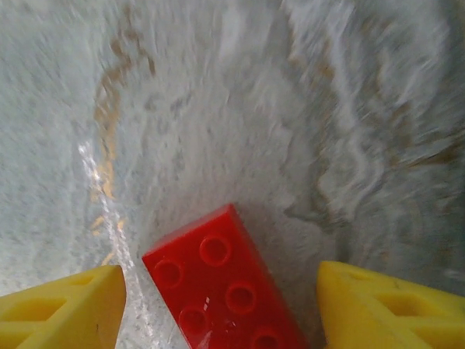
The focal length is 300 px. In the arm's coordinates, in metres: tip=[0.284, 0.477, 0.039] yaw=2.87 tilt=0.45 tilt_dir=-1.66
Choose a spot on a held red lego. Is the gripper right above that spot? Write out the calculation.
Held red lego: pixel (216, 279)
Spot straight below the gripper: (220, 277)
Gap right in the image ~ -0.001 m
Gap up in the image ~ 0.002 m
Image right, in the arm's axes = (cos(yaw), sin(yaw)) = (cos(2.87), sin(2.87)) = (-0.963, 0.268)
Image up, in the arm's axes = (-sin(yaw), cos(yaw)) = (-0.268, -0.963)
Move = gap right * image right + gap up * image up = -0.001 * (-0.963, 0.268) + 0.002 * (-0.268, -0.963) = (0.000, -0.002) m
New position = tip + move = (0.284, 0.477) + (0.000, -0.002) = (0.284, 0.475) m
Distance to move = sqrt(0.000**2 + (-0.002)**2) = 0.002 m
Lined up (within 0.02 m)? 0.002 < 0.02, so yes
